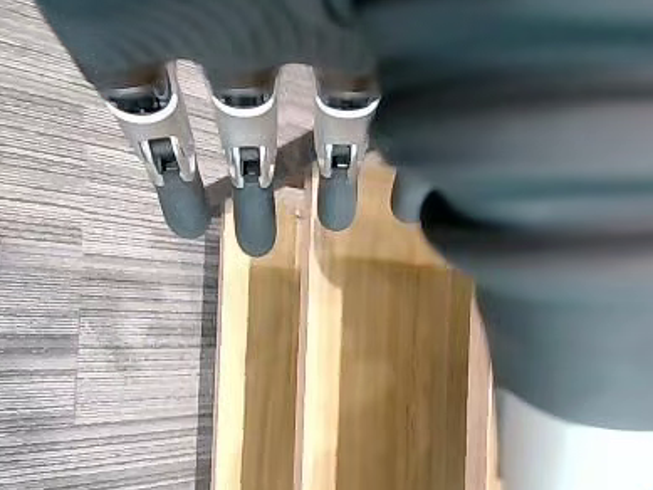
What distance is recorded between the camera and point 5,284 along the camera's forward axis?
1.599 feet

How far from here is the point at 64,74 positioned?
21.30 inches

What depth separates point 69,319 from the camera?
515 millimetres

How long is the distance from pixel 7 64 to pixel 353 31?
1.881 ft

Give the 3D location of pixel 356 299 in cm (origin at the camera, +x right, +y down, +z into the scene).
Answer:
(2.3, 4.1, 37.7)

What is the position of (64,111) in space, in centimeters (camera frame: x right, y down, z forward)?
(-27.3, -13.7, 53.6)

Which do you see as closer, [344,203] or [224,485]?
[344,203]

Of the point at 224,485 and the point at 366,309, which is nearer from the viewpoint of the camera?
the point at 366,309

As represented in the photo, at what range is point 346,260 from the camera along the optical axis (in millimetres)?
377

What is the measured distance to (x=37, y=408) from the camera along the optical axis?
1.602ft

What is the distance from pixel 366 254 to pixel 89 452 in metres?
0.379

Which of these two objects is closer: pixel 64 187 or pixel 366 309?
pixel 366 309

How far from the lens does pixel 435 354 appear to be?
1.344 feet

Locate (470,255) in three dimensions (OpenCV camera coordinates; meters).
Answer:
(0.017, 0.001, 0.062)

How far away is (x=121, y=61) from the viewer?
0.083 meters

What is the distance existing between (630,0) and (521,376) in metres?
0.041

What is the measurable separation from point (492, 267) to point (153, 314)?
0.554 metres

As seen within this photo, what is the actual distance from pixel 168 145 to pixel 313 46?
0.238 feet

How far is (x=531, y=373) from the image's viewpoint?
0.202 ft

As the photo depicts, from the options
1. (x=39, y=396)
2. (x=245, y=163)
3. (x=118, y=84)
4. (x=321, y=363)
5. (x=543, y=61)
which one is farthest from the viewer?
(x=39, y=396)

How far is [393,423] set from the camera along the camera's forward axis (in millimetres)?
384

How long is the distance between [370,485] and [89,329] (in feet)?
1.117

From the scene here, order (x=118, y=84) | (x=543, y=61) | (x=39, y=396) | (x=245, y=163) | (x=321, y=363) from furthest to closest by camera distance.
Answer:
(x=39, y=396) → (x=321, y=363) → (x=245, y=163) → (x=118, y=84) → (x=543, y=61)
